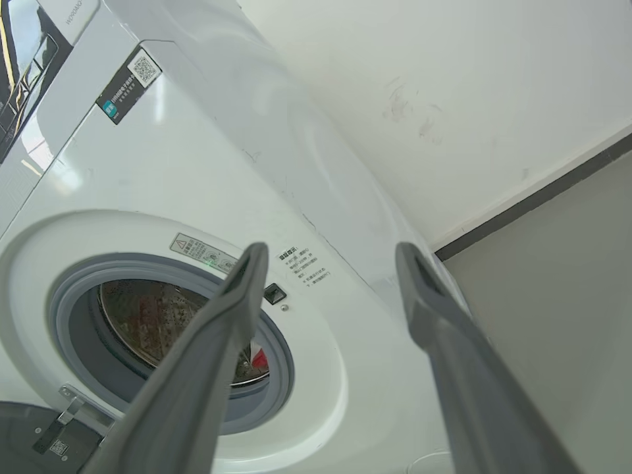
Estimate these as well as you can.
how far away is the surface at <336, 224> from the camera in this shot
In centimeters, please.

In camera coordinates, the surface at <336, 224> has a depth of 36.4 cm.

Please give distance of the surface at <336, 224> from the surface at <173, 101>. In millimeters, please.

distance from the surface at <336, 224> to the surface at <173, 101> is roughly 195 mm

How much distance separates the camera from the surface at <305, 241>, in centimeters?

From where the picture was taken, the surface at <305, 241> is about 31.5 cm away.

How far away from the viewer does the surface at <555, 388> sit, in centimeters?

The distance between the lens and the surface at <555, 388> is 53.2 cm.

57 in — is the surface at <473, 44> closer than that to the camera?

Yes.

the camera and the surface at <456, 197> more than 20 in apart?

Yes.

